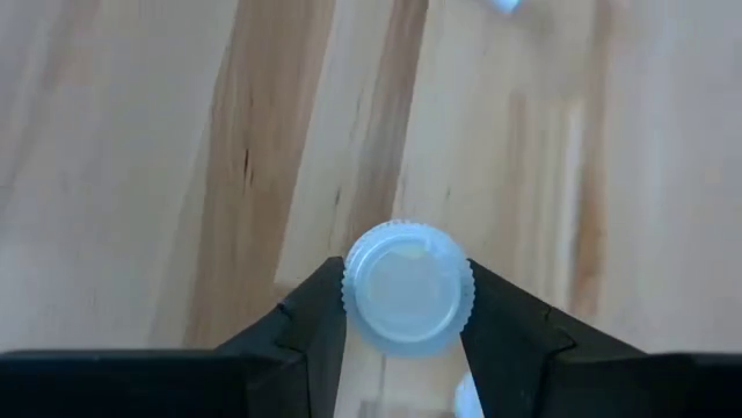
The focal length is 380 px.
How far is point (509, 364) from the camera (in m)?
0.07
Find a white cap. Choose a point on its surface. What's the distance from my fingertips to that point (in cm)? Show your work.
Where the fingertips would meet: pixel (408, 277), depth ~ 11.0 cm
White cap: pixel (408, 282), depth ~ 8.6 cm
Forward = object depth - fingertip depth = 8.6 - 11.0 = -2.4 cm
Right of the fingertips ~ -0.2 cm
Down from the fingertips ~ -0.3 cm
Total distance = sqrt(forward**2 + right**2 + down**2) = sqrt((-2.4)**2 + (-0.2)**2 + (-0.3)**2) = 2.4 cm
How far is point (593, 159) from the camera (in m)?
0.19
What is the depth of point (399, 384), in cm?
16.2
